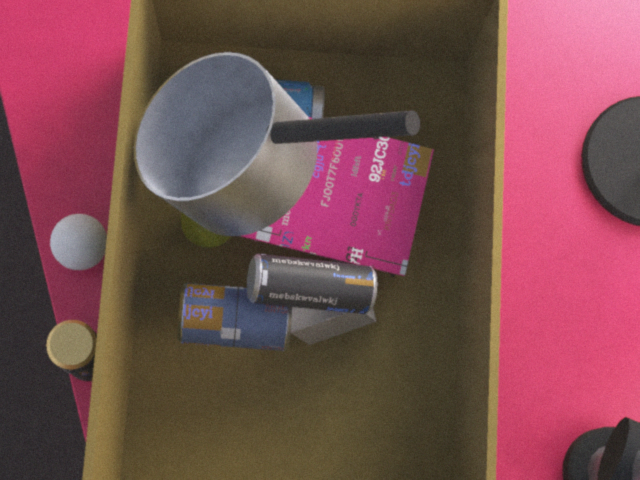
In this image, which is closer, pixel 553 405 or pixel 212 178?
pixel 212 178

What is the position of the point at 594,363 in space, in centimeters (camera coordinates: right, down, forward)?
(32.7, 14.7, 140.6)

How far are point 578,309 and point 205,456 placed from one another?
0.48 m

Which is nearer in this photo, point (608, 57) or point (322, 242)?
point (322, 242)

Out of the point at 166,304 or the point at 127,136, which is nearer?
the point at 127,136

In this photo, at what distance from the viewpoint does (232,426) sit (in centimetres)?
136.9

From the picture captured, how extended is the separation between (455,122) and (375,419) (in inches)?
14.90

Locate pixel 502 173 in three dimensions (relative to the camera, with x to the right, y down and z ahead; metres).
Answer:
(0.189, -0.069, 1.222)

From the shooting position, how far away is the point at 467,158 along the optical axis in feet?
4.66

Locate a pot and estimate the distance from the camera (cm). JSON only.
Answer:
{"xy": [225, 135], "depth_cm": 130.7}

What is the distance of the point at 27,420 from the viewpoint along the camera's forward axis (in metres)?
2.02

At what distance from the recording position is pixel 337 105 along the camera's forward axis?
146.0 centimetres

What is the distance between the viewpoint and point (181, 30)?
4.700ft

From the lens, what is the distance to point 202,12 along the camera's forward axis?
1.38m

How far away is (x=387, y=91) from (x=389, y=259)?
24.8 centimetres

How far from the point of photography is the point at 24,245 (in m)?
2.08

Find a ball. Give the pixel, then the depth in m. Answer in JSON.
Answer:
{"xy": [78, 241], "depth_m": 1.346}

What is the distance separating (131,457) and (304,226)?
333 millimetres

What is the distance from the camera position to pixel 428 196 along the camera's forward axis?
1.44 meters
